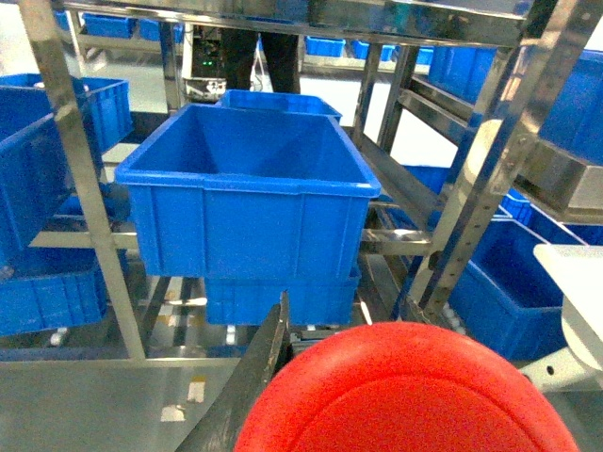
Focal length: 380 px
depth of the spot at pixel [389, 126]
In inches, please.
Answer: Roughly 51.7 in.
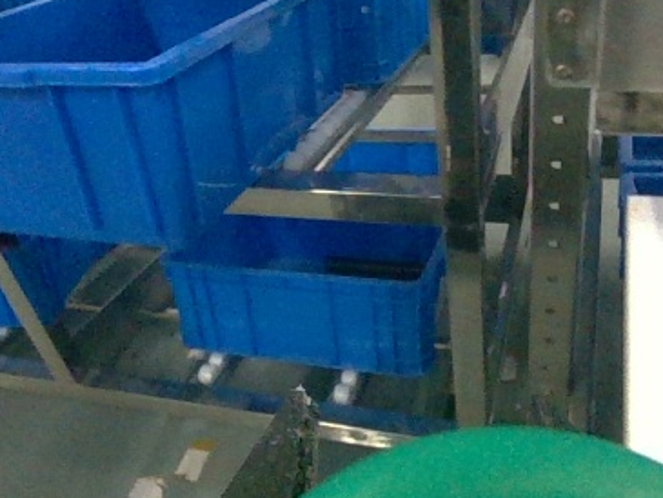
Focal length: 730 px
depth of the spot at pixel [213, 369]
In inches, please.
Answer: Roughly 45.5 in.
